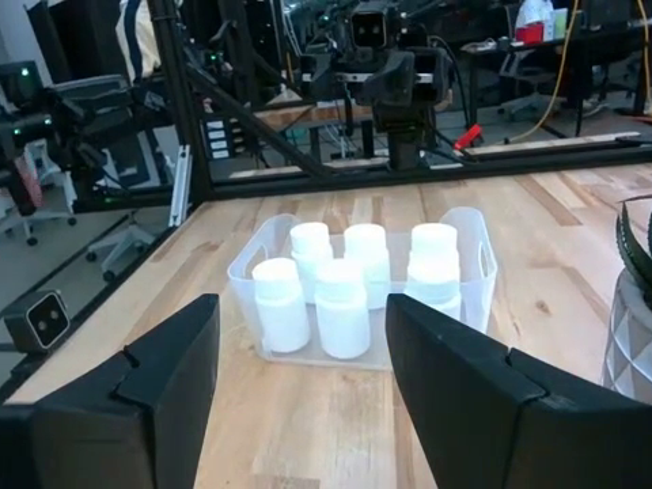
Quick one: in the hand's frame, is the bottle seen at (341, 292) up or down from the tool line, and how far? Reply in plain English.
The up/down move of the end effector in its own frame that lines it up with the bottle seen at (341, 292) is 8cm down.
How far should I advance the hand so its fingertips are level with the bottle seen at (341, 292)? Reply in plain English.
The remaining forward travel before the fingers are even with the bottle seen at (341, 292) is 18cm.
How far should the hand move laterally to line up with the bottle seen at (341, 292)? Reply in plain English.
The left-right offset of the bottle seen at (341, 292) with respect to the end effector is 4cm right.
